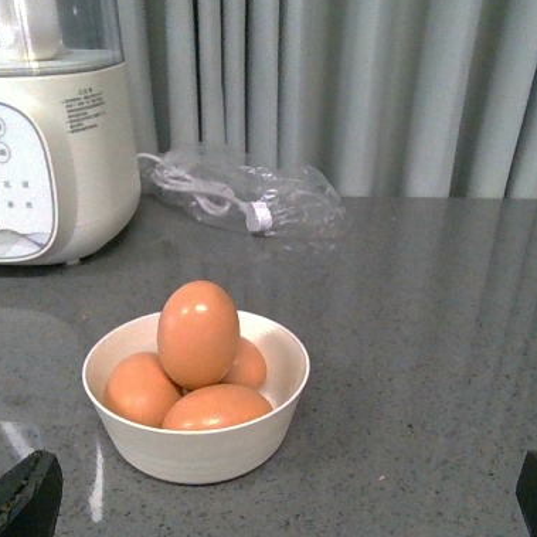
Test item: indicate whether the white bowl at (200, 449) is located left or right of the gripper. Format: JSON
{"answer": "left"}
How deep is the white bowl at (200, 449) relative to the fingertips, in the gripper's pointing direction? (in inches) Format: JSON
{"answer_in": 4.7}
